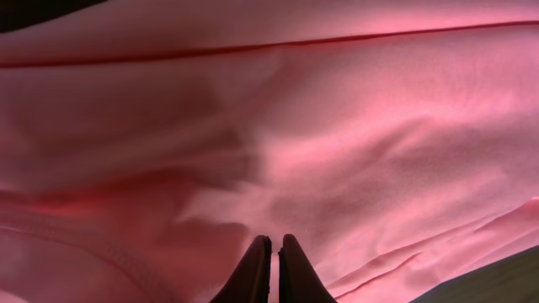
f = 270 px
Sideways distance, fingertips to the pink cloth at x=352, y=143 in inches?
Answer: right: 1.3 inches
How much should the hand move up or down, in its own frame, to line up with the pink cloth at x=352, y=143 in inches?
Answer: up: 1.1 inches
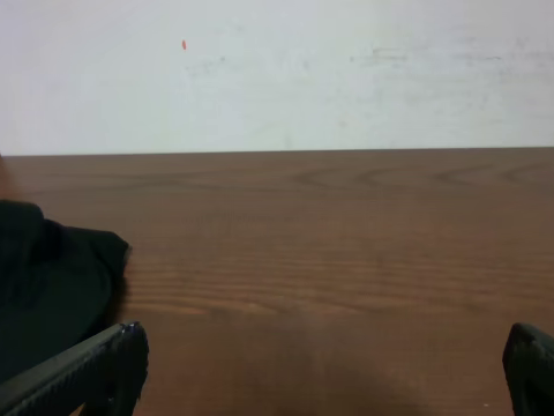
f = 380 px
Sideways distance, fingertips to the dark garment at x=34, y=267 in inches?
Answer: left: 9.3 inches
